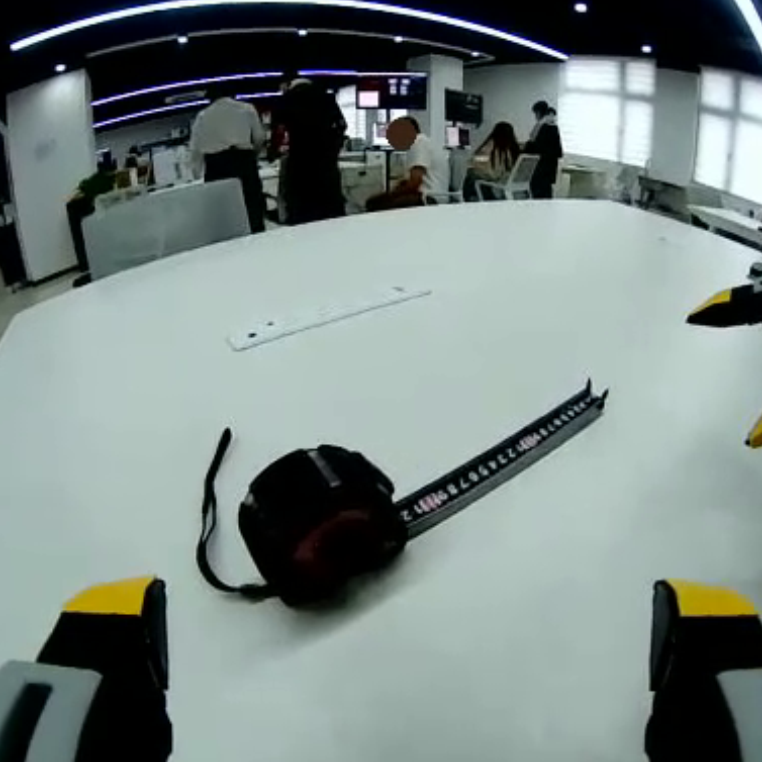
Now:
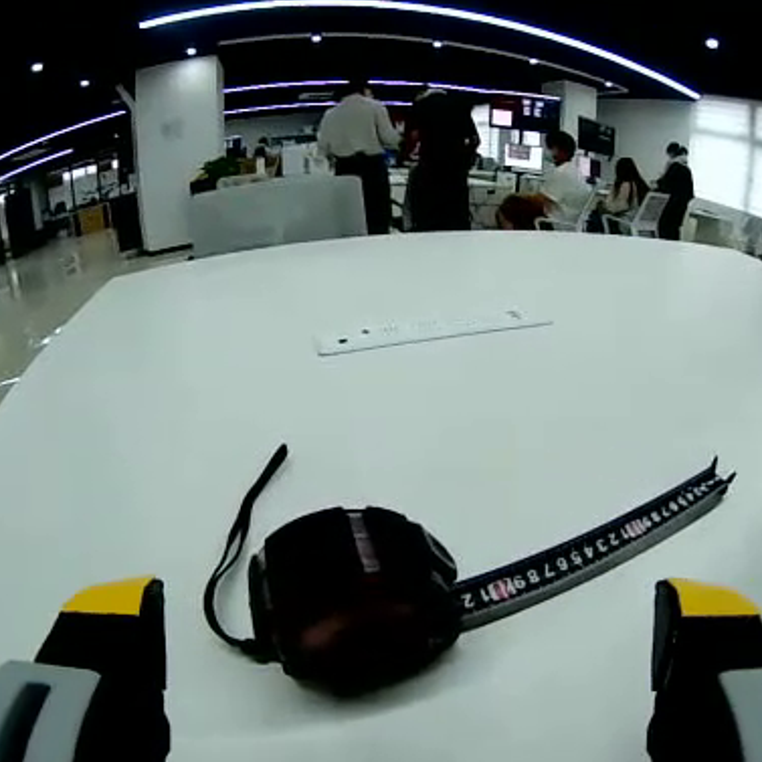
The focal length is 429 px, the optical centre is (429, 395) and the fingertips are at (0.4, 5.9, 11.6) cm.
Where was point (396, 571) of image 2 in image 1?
[352, 485]
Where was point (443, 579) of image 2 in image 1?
[386, 490]
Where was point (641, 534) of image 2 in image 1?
[533, 446]
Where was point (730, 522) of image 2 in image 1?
[611, 431]
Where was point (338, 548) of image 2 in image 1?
[309, 475]
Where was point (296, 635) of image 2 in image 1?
[289, 550]
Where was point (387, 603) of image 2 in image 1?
[349, 511]
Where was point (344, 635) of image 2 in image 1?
[321, 545]
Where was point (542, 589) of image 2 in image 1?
[461, 497]
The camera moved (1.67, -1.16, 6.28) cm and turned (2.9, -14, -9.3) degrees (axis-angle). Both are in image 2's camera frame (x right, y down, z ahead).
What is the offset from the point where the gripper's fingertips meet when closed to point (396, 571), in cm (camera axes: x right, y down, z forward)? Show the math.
Same point in image 1: (352, 485)
Lens distortion: too large to triangulate
Depth: about 14.1 cm
Right of the camera: about -1.1 cm
Down from the camera: about 6.2 cm
From the fingertips = (right, down, depth) - fingertips = (-1.1, 6.2, 14.1) - (0.4, 5.9, 11.6) = (-1.5, 0.3, 2.5) cm
Between the fingers? no
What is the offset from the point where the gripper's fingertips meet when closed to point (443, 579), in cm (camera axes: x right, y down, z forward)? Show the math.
Same point in image 1: (386, 490)
Lens distortion: too large to triangulate
Depth: about 16.0 cm
Right of the camera: about 0.6 cm
Down from the camera: about 7.3 cm
From the fingertips = (right, down, depth) - fingertips = (0.6, 7.3, 16.0) - (0.4, 5.9, 11.6) = (0.2, 1.4, 4.4) cm
Between the fingers? no
